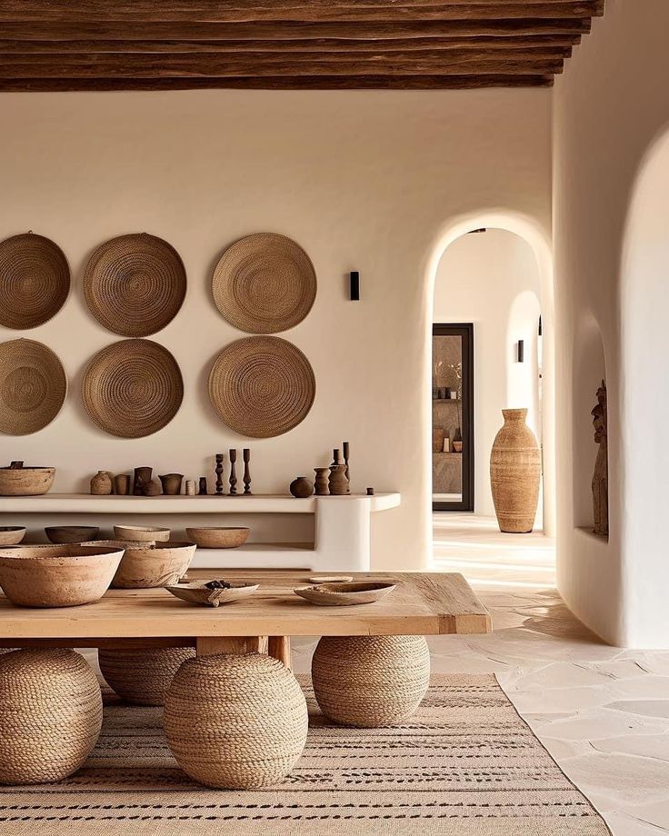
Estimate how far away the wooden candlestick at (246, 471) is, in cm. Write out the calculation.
Opposite edges: (246, 448), (247, 494)
Actual size ≈ 30.1 cm
Size in pixels = √((247 - 246)² + (494 - 448)²) = 46 px
Focal length ≈ 960 px
Distance = focal length × actual size / size in pixels = 960 × 30.1 / 46 = 628.2 cm
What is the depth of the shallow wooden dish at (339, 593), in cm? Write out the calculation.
Opposite edges: (295, 594), (394, 588)
Actual size ≈ 29.3 cm
Size in pixels = √((394 - 295)² + (594 - 588)²) = 99 px
Distance = focal length × actual size / size in pixels = 960 × 29.3 / 99 = 284.1 cm
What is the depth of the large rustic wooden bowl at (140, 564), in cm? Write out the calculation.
Opposite edges: (84, 544), (195, 549)
Actual size ≈ 35.4 cm
Size in pixels = √((195 - 84)² + (549 - 544)²) = 111 px
Distance = focal length × actual size / size in pixels = 960 × 35.4 / 111 = 306.2 cm
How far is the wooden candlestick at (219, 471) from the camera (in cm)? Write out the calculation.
Opposite edges: (219, 453), (219, 494)
Actual size ≈ 26.6 cm
Size in pixels = 494 - 453 = 41 px
Distance = focal length × actual size / size in pixels = 960 × 26.6 / 41 = 622.8 cm
